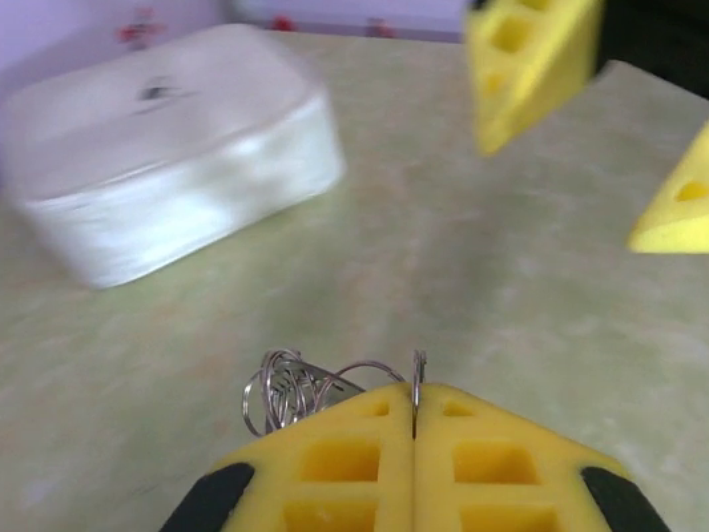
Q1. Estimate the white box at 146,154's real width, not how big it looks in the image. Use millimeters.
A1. 247 mm

